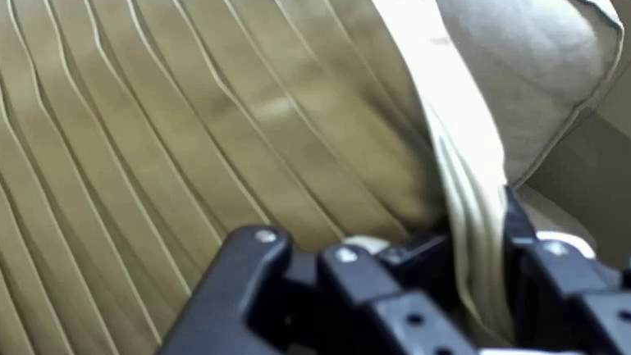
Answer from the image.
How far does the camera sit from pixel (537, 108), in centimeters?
Roughly 53.5 centimeters.
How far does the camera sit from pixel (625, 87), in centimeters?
Roughly 75.1 centimeters.
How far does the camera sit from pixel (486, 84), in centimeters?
Roughly 52.5 centimeters.
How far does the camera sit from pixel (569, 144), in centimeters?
Roughly 80.8 centimeters.
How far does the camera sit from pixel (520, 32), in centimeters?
Roughly 51.2 centimeters.
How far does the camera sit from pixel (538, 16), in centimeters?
Roughly 51.4 centimeters.
